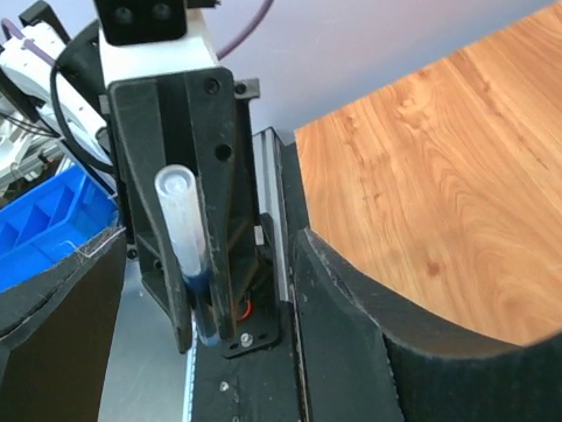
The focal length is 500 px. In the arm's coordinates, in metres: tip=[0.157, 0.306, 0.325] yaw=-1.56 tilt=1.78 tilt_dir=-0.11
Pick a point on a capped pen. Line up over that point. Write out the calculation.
Capped pen: pixel (181, 219)
Where the gripper would land: (209, 241)
Offset right in the image: about -0.005 m
Offset up in the image: about 0.004 m
Image right, in the arm's axes = (cos(yaw), sin(yaw)) = (cos(-1.56), sin(-1.56)) = (0.011, -1.000)
Image up, in the arm's axes = (-sin(yaw), cos(yaw)) = (1.000, 0.011)
Move = offset right * image right + offset up * image up = -0.005 * (0.011, -1.000) + 0.004 * (1.000, 0.011) = (0.004, 0.005) m
Goal = tip + move = (0.157, 0.306) + (0.004, 0.005) = (0.161, 0.311) m
Length of the move = sqrt(0.004^2 + 0.005^2) = 0.006 m
Lined up to begin with (within 0.02 m)? 0.006 < 0.02, so yes
